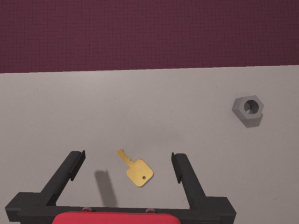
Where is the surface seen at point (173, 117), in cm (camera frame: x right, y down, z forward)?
(2.8, 0.7, 18.9)

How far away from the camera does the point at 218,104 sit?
0.194m

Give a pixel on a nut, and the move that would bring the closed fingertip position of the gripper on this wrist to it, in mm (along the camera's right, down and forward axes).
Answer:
[253, 105], offset (143, -50, 40)

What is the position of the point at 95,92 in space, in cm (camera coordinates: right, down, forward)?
(-6.7, -2.4, 18.4)

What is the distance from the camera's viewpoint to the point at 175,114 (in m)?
0.189

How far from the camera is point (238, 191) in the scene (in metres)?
0.189

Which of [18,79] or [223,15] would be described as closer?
[18,79]

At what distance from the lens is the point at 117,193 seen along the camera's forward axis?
179mm

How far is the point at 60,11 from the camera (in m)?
0.832

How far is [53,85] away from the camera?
0.594 ft

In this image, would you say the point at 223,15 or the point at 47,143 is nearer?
the point at 47,143

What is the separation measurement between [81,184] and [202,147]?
15.2cm

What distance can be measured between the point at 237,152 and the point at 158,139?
0.096 m

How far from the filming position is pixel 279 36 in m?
0.909

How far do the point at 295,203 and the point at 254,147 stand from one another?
80 mm

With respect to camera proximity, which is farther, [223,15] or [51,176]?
[223,15]

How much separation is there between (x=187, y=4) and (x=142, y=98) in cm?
93.9

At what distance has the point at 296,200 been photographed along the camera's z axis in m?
0.193

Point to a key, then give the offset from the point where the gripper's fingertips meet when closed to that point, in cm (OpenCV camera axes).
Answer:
(136, 169), offset (0.6, 2.5, 2.9)
